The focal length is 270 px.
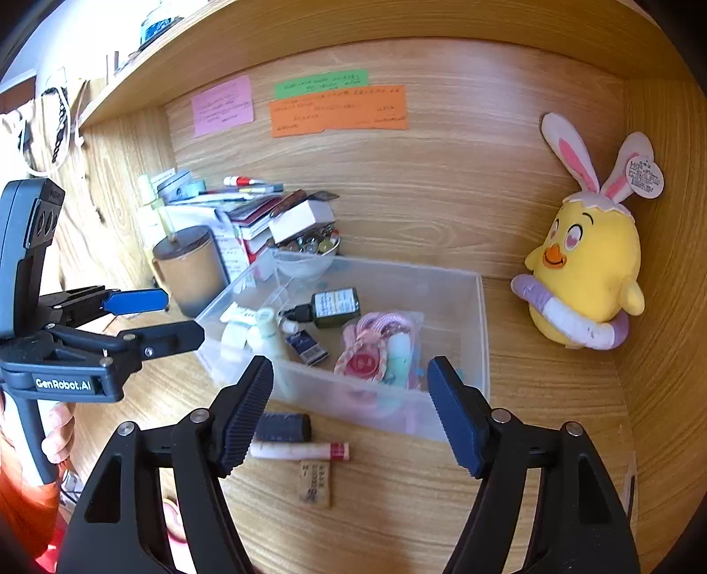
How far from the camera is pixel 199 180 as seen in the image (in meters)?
0.455

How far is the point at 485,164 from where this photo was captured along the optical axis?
0.960 ft

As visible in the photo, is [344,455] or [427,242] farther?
[427,242]

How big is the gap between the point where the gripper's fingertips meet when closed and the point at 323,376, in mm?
59

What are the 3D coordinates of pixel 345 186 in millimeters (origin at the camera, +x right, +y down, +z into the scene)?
(-4, -158, 381)

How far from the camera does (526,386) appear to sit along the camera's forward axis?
0.225m

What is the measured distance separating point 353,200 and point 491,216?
0.201 m

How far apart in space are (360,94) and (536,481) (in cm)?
46.7

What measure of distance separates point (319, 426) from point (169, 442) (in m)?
0.180

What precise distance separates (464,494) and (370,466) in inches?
3.19

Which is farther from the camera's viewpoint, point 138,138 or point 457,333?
point 138,138

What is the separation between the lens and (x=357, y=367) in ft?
0.732

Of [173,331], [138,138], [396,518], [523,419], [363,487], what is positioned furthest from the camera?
[138,138]

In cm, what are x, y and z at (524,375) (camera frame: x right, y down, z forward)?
(18.7, 8.6, 23.7)

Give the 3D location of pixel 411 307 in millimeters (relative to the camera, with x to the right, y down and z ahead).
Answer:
(74, 16, 314)

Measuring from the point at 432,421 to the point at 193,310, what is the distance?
333 millimetres

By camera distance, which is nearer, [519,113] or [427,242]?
[519,113]

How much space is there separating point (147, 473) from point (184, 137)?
1.872ft

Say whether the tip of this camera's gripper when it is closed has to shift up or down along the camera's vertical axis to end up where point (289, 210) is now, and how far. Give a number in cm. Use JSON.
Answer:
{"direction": "up", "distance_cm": 14.9}

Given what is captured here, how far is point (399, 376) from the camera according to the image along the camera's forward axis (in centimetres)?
20.7

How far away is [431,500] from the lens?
0.516 feet

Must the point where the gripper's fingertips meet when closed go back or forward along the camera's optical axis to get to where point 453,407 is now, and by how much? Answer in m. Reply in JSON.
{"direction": "back", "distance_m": 0.049}

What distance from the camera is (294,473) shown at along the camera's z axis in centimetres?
18.5

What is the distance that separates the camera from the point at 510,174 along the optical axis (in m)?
0.286

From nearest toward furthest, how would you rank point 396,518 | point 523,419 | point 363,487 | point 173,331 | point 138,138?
point 173,331 < point 396,518 < point 363,487 < point 523,419 < point 138,138

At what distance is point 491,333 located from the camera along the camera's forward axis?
29.4 centimetres

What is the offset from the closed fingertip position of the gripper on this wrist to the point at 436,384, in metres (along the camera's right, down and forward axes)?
(0.034, -0.001, -0.030)
